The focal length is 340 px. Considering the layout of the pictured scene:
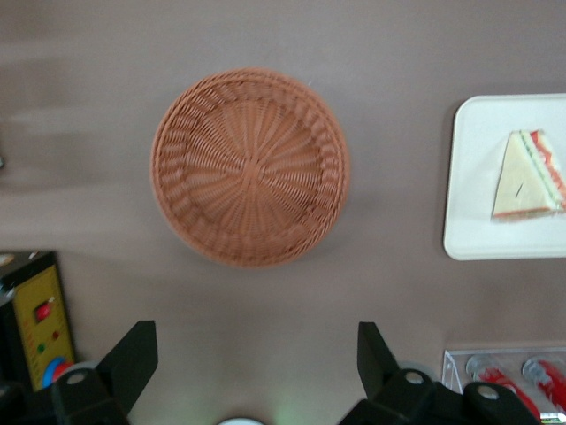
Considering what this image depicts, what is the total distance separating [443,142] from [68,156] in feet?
1.990

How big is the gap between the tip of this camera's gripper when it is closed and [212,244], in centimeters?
39.8

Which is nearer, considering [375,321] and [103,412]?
[103,412]

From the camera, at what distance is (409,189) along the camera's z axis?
56.7 centimetres

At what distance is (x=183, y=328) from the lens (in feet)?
2.074

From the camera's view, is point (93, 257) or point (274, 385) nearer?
point (93, 257)

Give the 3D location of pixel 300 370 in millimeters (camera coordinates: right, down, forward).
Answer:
(28, 294, 655)

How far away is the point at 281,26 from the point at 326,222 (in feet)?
0.984

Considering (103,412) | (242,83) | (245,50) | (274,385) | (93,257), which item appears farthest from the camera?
(274,385)

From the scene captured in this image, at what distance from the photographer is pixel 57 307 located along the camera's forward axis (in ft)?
1.935

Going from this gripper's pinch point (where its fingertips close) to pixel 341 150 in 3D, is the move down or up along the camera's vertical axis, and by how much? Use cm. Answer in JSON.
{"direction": "up", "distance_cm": 14.8}

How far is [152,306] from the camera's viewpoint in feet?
2.039

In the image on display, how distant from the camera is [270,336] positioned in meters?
0.636

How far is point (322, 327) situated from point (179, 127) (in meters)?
0.422

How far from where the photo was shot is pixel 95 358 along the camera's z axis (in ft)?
2.127

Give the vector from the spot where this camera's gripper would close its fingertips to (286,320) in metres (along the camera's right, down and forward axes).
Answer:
(0.013, 0.136, 0.464)

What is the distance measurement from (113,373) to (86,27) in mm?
569

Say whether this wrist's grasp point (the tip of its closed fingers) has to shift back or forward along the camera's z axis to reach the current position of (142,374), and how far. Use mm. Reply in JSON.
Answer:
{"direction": "back", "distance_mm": 29}

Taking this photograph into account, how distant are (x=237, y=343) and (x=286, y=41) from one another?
1.716 ft

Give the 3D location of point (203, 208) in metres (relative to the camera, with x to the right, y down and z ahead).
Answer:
(-0.133, -0.014, 0.561)

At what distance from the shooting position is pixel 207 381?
661 mm

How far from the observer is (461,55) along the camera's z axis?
20.31 inches

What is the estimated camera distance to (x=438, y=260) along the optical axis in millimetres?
599

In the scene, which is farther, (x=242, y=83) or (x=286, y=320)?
(x=286, y=320)

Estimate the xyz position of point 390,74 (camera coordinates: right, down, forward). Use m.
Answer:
(0.161, -0.218, 0.523)

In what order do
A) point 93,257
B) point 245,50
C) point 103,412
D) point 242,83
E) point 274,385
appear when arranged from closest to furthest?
point 103,412, point 242,83, point 245,50, point 93,257, point 274,385

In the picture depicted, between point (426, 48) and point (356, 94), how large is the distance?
122mm
